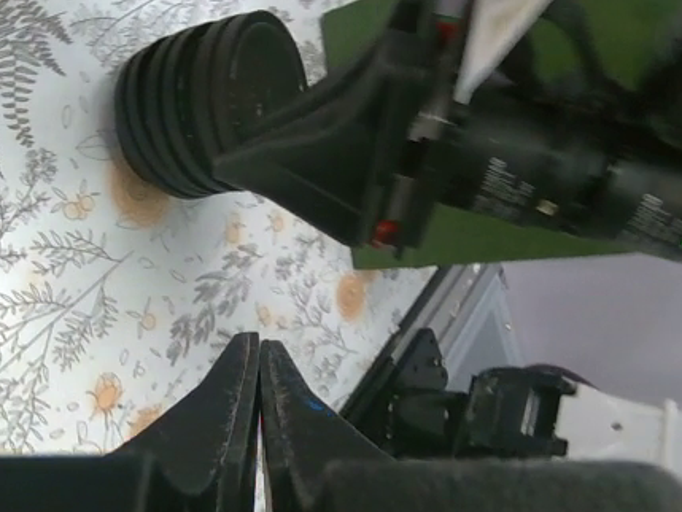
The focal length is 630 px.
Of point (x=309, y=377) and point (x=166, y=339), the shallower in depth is point (x=166, y=339).
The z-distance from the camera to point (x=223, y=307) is 39.9 centimeters.
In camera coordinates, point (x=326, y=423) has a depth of 9.1 centimeters.
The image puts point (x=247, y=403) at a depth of 9.8 centimeters.
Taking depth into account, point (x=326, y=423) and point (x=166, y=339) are 28.5 centimeters apart.
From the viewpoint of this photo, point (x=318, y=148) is 25.8 centimeters away.
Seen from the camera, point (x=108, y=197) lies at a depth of 33.1 centimeters.
